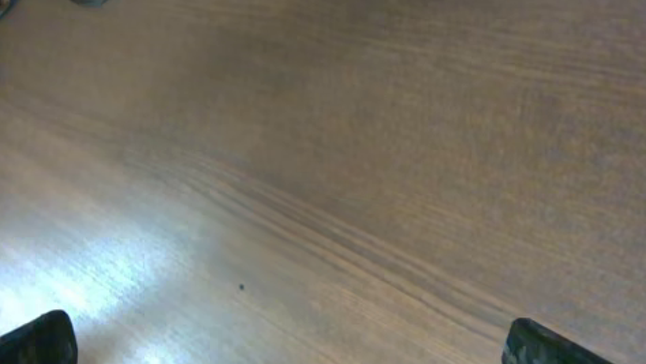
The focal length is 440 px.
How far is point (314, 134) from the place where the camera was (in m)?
0.378

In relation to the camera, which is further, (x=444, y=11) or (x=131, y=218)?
(x=131, y=218)

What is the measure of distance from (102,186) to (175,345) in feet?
0.654

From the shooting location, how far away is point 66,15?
0.557 m

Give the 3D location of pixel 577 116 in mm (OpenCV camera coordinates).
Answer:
(165, -43, 299)

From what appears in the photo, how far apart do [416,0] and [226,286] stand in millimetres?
292

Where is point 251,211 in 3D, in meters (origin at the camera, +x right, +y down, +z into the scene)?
(-0.065, 0.027, 0.396)

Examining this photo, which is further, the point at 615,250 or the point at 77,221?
the point at 77,221

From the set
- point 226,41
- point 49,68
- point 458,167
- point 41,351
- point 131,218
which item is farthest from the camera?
point 49,68

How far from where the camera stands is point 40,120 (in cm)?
55.3

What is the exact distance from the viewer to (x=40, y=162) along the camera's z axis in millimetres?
542

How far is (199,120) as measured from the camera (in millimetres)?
435

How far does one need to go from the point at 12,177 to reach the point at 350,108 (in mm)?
487

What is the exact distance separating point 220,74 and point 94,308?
0.290 metres

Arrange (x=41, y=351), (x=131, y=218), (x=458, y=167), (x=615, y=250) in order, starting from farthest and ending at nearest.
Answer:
(x=131, y=218) → (x=458, y=167) → (x=615, y=250) → (x=41, y=351)

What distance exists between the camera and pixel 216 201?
414mm

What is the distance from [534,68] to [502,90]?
0.025 m

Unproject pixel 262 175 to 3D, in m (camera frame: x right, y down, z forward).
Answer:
(-0.055, -0.006, 0.396)

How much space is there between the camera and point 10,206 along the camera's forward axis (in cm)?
56.1

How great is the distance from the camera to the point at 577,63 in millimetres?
302

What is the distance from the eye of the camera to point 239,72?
16.60 inches

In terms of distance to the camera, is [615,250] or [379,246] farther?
[379,246]

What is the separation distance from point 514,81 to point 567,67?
3.3cm
